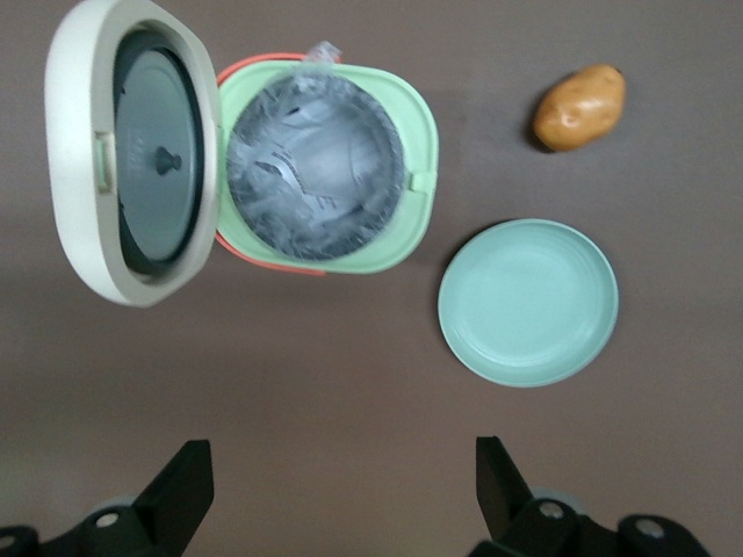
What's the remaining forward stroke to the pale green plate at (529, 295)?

About 36.9cm.

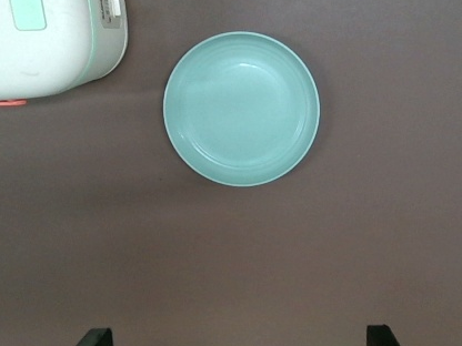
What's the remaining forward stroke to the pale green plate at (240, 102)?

About 41.7cm.

